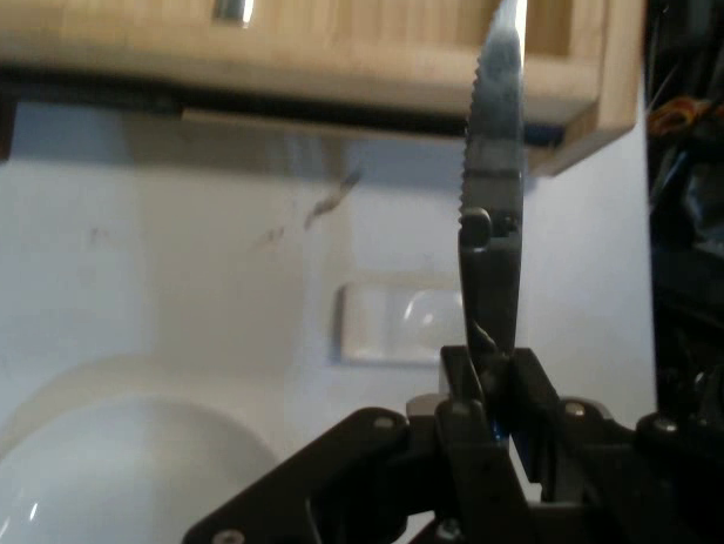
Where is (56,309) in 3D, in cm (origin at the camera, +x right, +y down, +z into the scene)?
(-16.6, 2.1, 39.0)

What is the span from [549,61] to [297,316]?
0.189 meters

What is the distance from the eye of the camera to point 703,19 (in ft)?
2.283

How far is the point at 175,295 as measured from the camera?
39.6cm

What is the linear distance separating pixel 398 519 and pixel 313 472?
2.6cm

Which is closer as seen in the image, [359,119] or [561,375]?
[359,119]

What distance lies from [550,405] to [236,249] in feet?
0.923

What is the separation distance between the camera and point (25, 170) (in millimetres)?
396

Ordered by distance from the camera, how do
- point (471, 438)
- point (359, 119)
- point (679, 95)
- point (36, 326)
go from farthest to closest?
point (679, 95)
point (36, 326)
point (359, 119)
point (471, 438)

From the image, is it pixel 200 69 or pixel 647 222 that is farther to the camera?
pixel 647 222

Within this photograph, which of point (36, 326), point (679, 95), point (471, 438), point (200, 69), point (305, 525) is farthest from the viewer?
point (679, 95)

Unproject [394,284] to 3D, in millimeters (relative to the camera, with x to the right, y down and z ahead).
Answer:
(19, 7, 401)

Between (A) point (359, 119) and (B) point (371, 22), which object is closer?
(A) point (359, 119)

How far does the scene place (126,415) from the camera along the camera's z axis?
36.6 cm

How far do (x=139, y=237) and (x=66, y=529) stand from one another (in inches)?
6.19

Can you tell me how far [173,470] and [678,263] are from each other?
2.023 ft

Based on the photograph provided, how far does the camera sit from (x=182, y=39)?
0.291 meters

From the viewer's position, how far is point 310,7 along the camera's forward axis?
0.405m

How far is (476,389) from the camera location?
0.525 feet

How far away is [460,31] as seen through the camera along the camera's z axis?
41.3 centimetres

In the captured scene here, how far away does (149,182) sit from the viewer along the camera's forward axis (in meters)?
0.400

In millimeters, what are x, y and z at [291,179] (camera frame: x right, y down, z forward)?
(-40, -53, 406)

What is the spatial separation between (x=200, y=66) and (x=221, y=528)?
24.0cm
